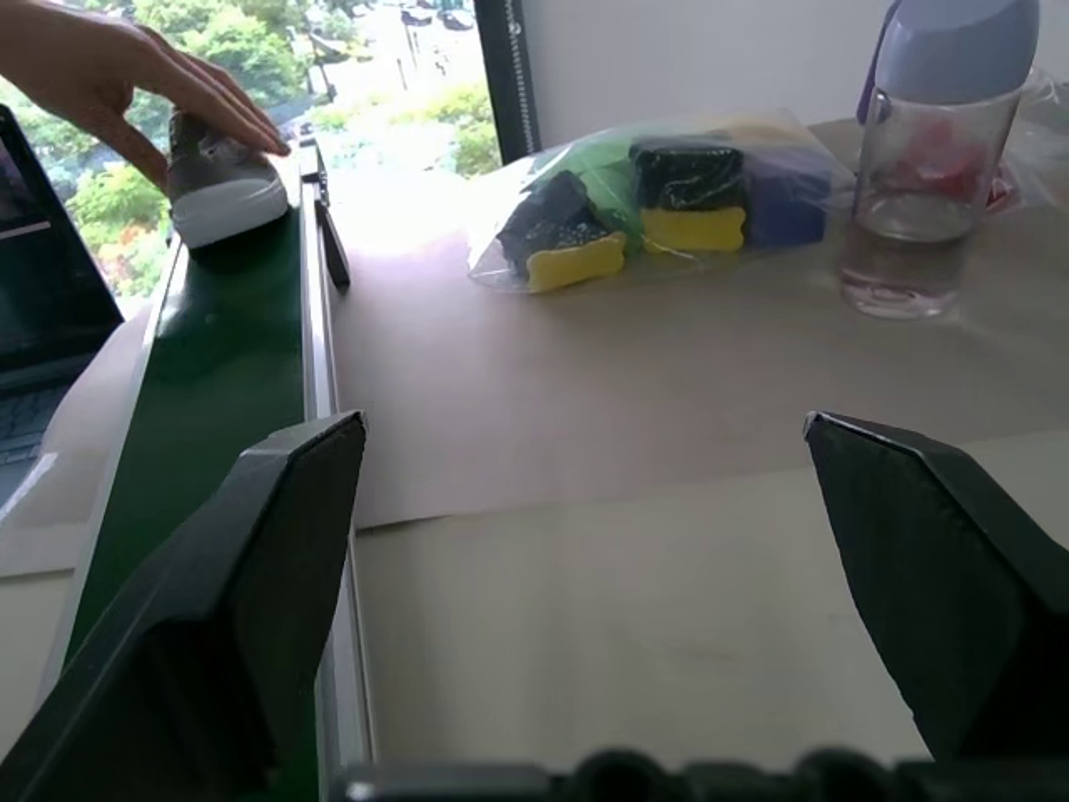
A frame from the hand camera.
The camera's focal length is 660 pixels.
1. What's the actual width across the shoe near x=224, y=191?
2.1 in.
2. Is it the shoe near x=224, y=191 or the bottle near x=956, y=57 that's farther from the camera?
The shoe.
